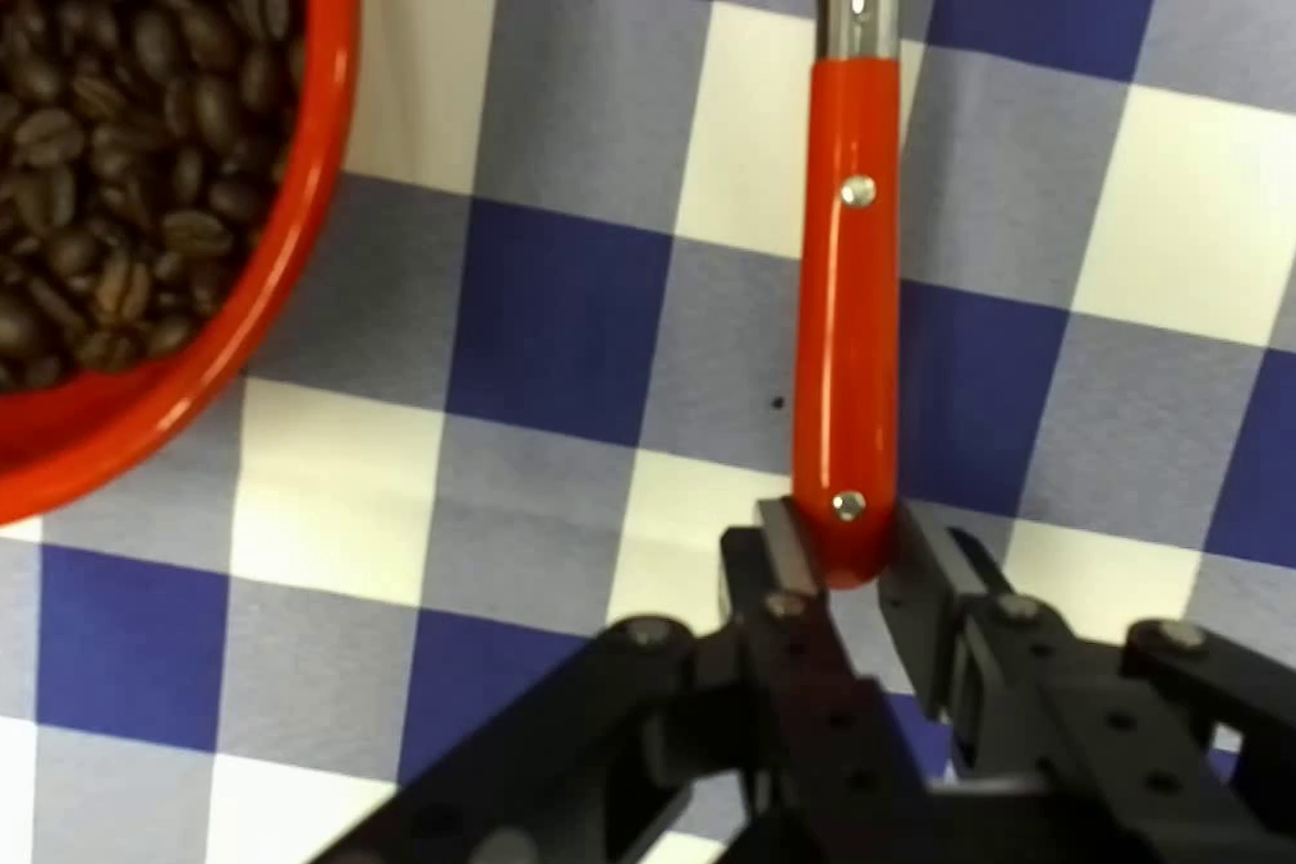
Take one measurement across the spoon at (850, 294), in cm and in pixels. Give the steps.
Real span ≈ 1.5 cm
Edge pixels: (801, 293), (899, 295)
Apparent span = √((899 − 801)² + (295 − 293)²) = 98 px
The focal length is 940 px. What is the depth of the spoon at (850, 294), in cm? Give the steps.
Depth = focal length × real span ÷ apparent span = 940 × 1.5 ÷ 98 = 14.4 cm
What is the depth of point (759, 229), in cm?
18.2
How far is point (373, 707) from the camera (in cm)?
20.6
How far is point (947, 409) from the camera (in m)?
0.190
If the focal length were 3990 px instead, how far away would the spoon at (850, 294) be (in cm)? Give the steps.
Depth = focal length × real span ÷ apparent span = 3990 × 1.5 ÷ 98 = 61.1 cm
